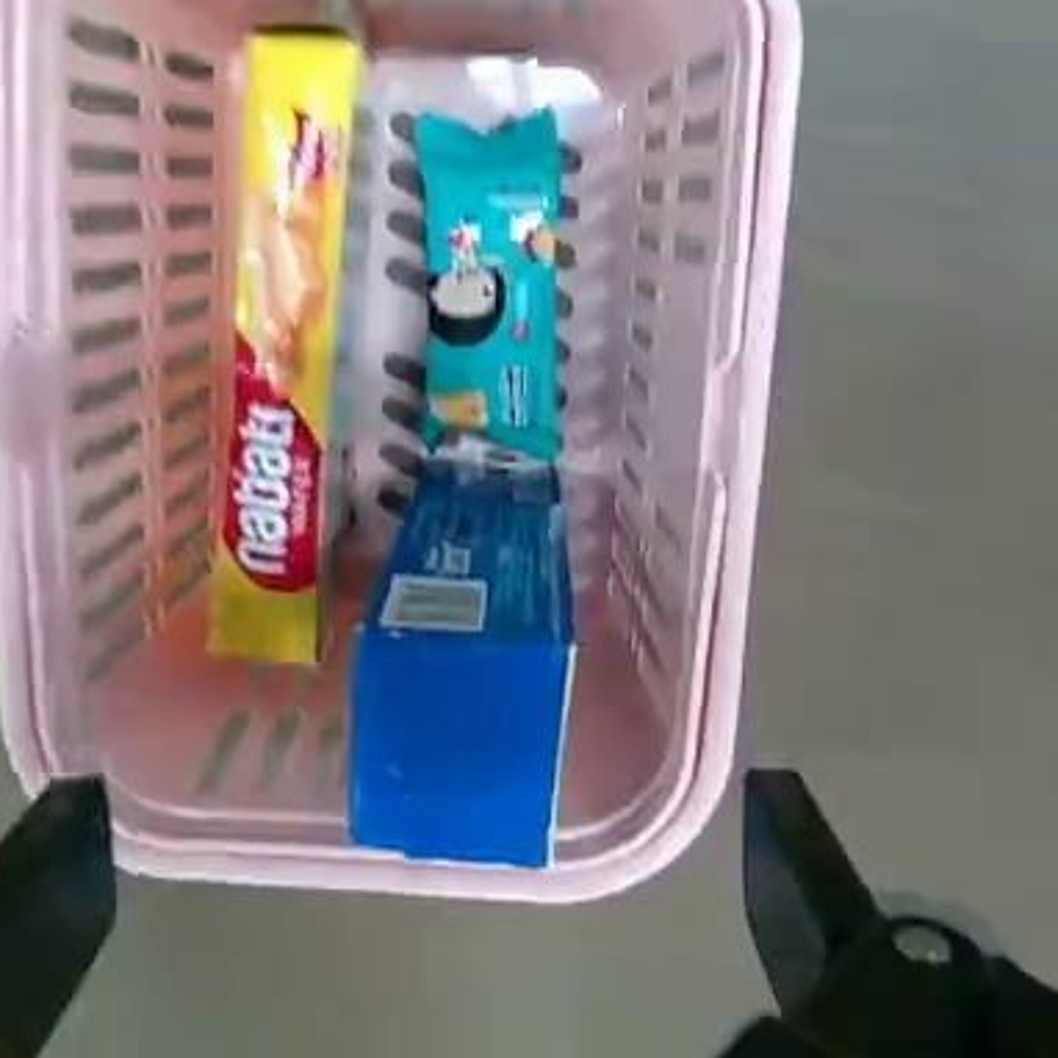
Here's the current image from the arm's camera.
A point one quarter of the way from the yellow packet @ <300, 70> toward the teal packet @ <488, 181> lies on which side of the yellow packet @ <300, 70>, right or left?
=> Right
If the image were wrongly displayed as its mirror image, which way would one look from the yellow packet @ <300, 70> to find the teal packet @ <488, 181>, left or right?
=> Left
